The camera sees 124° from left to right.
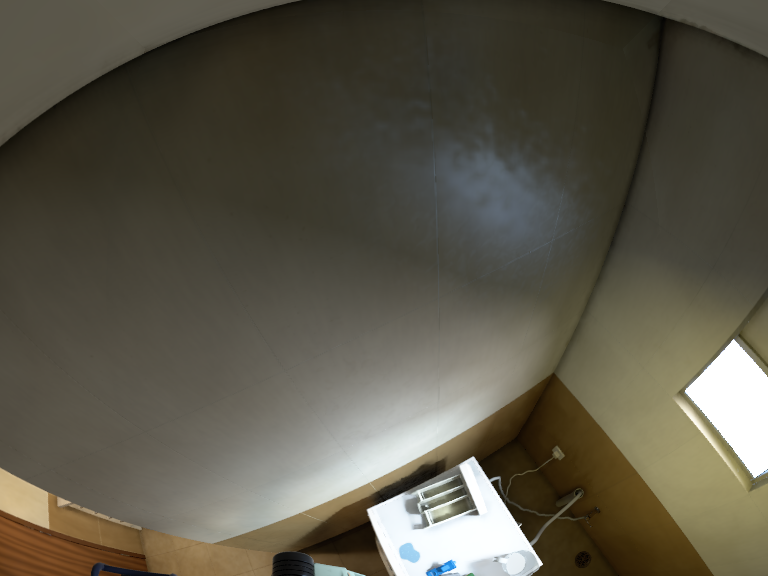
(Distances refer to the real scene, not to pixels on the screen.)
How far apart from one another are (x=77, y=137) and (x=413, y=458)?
4.766ft

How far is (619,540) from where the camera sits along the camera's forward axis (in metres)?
1.318

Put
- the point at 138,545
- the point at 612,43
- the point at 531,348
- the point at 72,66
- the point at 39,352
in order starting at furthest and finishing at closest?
the point at 138,545, the point at 531,348, the point at 612,43, the point at 39,352, the point at 72,66

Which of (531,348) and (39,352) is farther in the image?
(531,348)

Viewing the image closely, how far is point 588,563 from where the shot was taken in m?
1.496

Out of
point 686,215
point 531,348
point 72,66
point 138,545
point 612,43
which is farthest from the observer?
point 138,545

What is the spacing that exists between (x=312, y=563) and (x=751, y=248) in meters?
1.300

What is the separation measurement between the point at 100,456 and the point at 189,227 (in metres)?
0.584

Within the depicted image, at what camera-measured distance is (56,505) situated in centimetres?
122.0

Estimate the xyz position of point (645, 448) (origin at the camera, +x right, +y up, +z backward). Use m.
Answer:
(1.044, -0.641, -1.038)

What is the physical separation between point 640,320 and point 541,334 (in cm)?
34.8

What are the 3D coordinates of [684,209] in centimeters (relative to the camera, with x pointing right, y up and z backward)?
(76.0, 19.9, -65.2)

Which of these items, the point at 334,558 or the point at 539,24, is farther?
the point at 334,558

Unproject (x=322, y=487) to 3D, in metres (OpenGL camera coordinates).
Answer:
(-0.220, -0.712, -1.112)

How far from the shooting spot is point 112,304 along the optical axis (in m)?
0.367

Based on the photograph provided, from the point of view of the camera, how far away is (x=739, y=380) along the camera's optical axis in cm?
63.1

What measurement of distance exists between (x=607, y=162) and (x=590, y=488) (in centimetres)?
173.7

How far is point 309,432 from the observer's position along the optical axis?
798 mm

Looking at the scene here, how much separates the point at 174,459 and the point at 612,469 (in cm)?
174.7

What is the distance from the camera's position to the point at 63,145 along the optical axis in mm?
232

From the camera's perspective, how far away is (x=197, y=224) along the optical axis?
14.58 inches

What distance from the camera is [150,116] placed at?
0.885 ft

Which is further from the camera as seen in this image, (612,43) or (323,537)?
(323,537)
